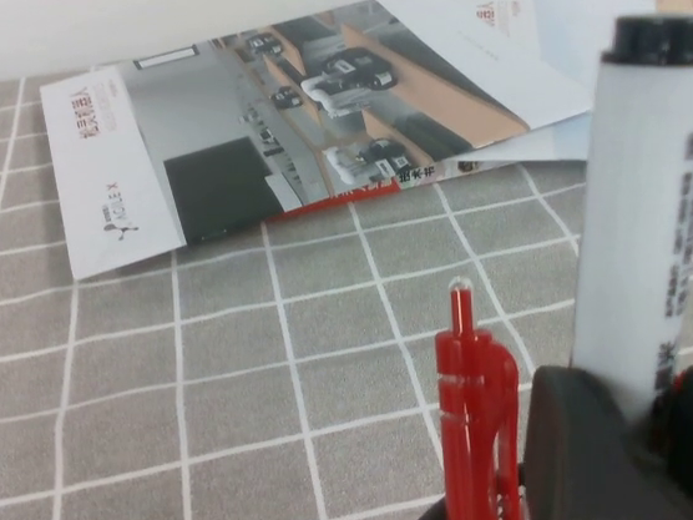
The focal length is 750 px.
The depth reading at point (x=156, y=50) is 55.9 cm.
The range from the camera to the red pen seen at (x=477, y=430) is 14.6 cm.
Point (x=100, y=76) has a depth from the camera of 50.6 cm.
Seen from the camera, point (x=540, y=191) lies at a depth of 39.8 cm.
